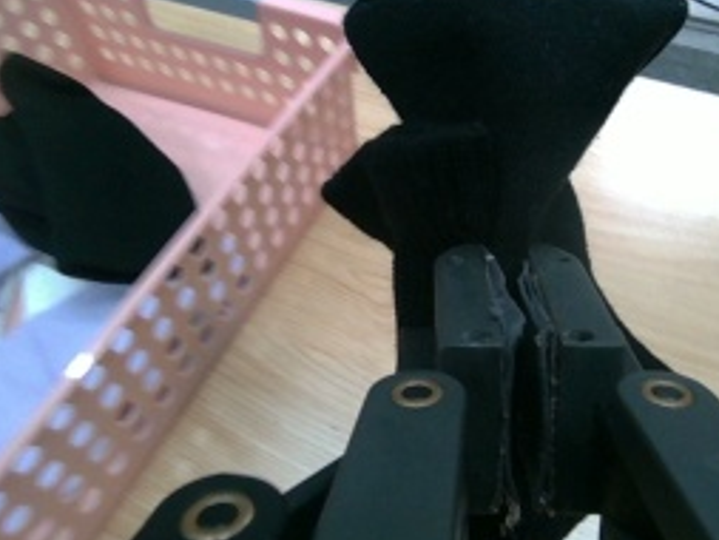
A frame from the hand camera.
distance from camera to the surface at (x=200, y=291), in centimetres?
26.5
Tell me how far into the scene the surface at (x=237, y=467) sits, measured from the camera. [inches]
10.7
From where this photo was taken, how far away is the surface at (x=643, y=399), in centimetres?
6.5
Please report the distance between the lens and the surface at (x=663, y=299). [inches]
11.5
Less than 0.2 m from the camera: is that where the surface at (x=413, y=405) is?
yes
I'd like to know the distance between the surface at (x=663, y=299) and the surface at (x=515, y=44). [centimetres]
23.2
